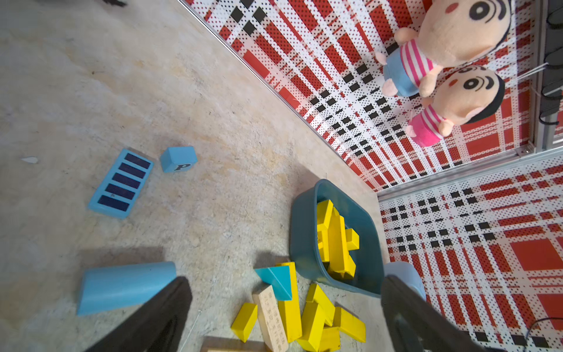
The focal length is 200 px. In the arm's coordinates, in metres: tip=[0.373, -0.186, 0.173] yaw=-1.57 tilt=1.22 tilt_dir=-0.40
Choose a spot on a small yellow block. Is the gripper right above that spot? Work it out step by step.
Small yellow block: at (245, 321)
Where the gripper would land: (161, 298)
Error right in the image: about 0.086 m
Error up in the image: about -0.019 m
Image right, in the arm's axes = (cos(yaw), sin(yaw)) = (cos(-1.57), sin(-1.57)) = (0.001, -1.000)
Image up, in the arm's axes = (-sin(yaw), cos(yaw)) = (1.000, 0.001)
Move = error right * image right + error up * image up = 0.086 * (0.001, -1.000) + (-0.019) * (1.000, 0.001) = (-0.019, -0.086) m
Target = tip + move = (0.373, -0.186) + (-0.019, -0.086) = (0.354, -0.272) m
Length of the move = sqrt((-0.019)^2 + (-0.086)^2) = 0.088 m
Lined up (within 0.02 m)? 0.088 >= 0.02, so no
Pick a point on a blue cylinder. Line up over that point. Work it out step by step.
Blue cylinder: at (114, 287)
Where the gripper would land: (161, 298)
Error right in the image: about -0.044 m
Error up in the image: about 0.004 m
Image right, in the arm's axes = (cos(yaw), sin(yaw)) = (cos(-1.57), sin(-1.57)) = (0.001, -1.000)
Image up, in the arm's axes = (-sin(yaw), cos(yaw)) = (1.000, 0.001)
Move = error right * image right + error up * image up = -0.044 * (0.001, -1.000) + 0.004 * (1.000, 0.001) = (0.004, 0.044) m
Target = tip + move = (0.373, -0.186) + (0.004, 0.044) = (0.377, -0.142) m
Length of the move = sqrt(0.004^2 + 0.044^2) = 0.044 m
Lined up before the move (within 0.02 m)? 0.044 >= 0.02, so no
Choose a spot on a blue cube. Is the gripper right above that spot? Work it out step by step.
Blue cube: at (179, 159)
Where the gripper would land: (161, 298)
Error right in the image: about -0.031 m (as if seen from straight overhead; perspective puts the point's pixel right of the landing spot)
Error up in the image: about 0.120 m
Image right, in the arm's axes = (cos(yaw), sin(yaw)) = (cos(-1.57), sin(-1.57)) = (0.001, -1.000)
Image up, in the arm's axes = (-sin(yaw), cos(yaw)) = (1.000, 0.001)
Move = error right * image right + error up * image up = -0.031 * (0.001, -1.000) + 0.120 * (1.000, 0.001) = (0.120, 0.031) m
Target = tip + move = (0.373, -0.186) + (0.120, 0.031) = (0.493, -0.155) m
Length of the move = sqrt(0.120^2 + 0.031^2) = 0.124 m
Lined up (within 0.02 m)? 0.124 >= 0.02, so no
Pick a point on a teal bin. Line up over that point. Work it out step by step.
Teal bin: at (366, 282)
Where the gripper would land: (161, 298)
Error right in the image: about 0.390 m
Error up in the image: about 0.037 m
Image right, in the arm's axes = (cos(yaw), sin(yaw)) = (cos(-1.57), sin(-1.57)) = (0.001, -1.000)
Image up, in the arm's axes = (-sin(yaw), cos(yaw)) = (1.000, 0.001)
Move = error right * image right + error up * image up = 0.390 * (0.001, -1.000) + 0.037 * (1.000, 0.001) = (0.037, -0.390) m
Target = tip + move = (0.373, -0.186) + (0.037, -0.390) = (0.410, -0.576) m
Length of the move = sqrt(0.037^2 + (-0.390)^2) = 0.392 m
Lined up before the move (within 0.02 m)? 0.392 >= 0.02, so no
